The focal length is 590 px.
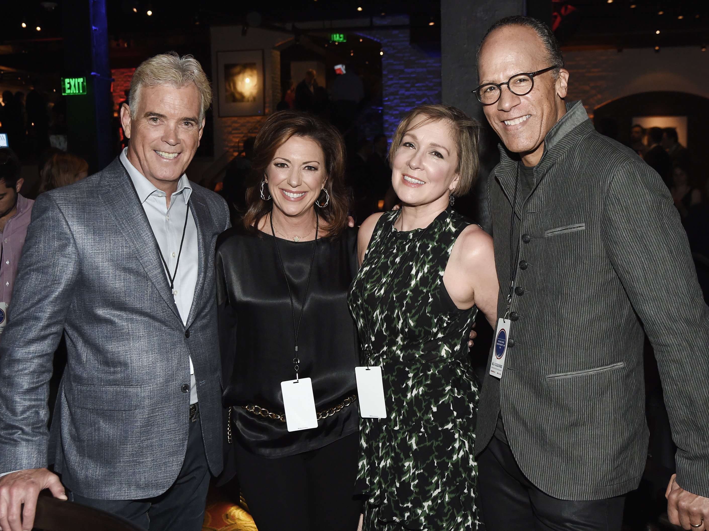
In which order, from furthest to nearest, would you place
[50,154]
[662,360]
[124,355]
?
1. [50,154]
2. [124,355]
3. [662,360]

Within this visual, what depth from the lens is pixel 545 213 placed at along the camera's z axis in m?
1.60

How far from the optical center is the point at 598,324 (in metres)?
1.49

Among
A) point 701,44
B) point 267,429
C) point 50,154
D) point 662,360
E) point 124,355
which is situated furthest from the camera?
point 701,44

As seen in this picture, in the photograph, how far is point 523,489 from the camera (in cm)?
179

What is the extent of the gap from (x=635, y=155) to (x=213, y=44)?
13169 millimetres

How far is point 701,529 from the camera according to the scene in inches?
55.7

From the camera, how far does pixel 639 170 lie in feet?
4.69

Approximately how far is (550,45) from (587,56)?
431 inches

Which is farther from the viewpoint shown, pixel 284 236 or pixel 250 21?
pixel 250 21

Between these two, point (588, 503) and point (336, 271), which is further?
point (336, 271)

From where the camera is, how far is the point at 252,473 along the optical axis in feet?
6.74

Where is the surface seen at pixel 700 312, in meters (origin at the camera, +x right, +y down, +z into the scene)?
(0.81, 0.11, 1.37)

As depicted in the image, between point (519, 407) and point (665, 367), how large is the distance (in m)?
0.39

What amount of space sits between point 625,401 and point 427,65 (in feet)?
38.4

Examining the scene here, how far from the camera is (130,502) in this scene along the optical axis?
181cm

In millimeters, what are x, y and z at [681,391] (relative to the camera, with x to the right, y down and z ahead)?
(771, 297, 1382)

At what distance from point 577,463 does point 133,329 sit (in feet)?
4.25

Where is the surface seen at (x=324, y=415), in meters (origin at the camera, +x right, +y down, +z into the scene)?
(-0.11, 0.53, 2.08)

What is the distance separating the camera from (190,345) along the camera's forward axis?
6.08 feet

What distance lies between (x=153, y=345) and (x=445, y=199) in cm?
111

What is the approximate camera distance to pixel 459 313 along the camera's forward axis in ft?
6.41

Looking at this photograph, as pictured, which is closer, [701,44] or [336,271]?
[336,271]
